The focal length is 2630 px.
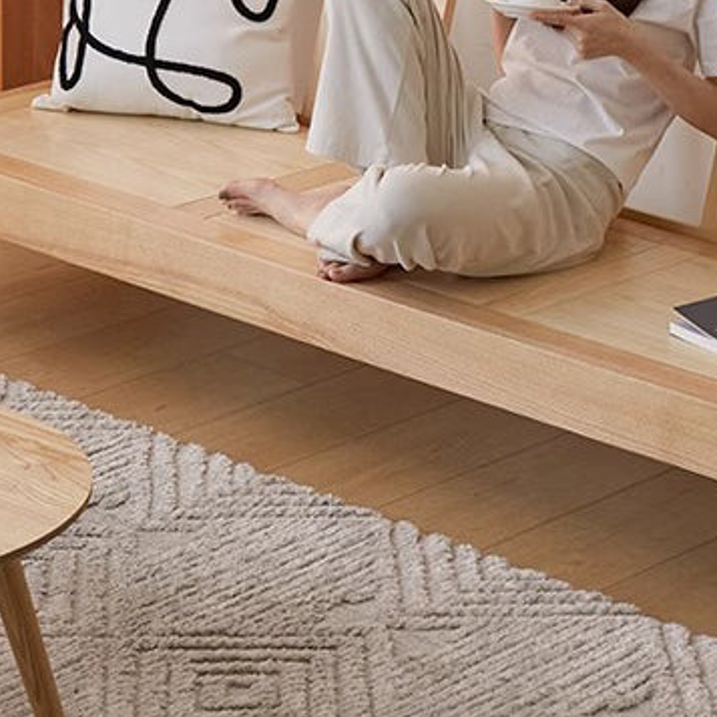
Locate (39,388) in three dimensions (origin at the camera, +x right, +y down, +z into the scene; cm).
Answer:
(-44, 4, 366)

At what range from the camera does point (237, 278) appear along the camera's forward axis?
3.44m

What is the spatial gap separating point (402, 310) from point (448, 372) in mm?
99

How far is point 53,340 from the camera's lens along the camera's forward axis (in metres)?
3.84

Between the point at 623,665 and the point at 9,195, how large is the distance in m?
1.23

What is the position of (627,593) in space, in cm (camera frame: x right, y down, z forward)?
(32, 28, 313)

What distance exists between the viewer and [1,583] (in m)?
2.57

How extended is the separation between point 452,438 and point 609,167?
424mm

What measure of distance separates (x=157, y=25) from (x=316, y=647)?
4.03ft

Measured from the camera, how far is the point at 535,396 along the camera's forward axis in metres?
3.15

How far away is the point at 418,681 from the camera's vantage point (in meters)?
2.87

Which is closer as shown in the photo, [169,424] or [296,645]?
[296,645]

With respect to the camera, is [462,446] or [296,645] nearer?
[296,645]

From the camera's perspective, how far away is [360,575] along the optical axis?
312 cm

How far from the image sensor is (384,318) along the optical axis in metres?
3.29

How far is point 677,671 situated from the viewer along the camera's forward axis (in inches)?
114

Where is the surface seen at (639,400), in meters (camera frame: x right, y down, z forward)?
(0.32, 0.05, 3.04)

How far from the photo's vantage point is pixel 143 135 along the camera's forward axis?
12.7ft

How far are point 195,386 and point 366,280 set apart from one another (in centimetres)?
45

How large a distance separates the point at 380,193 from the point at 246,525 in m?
0.44
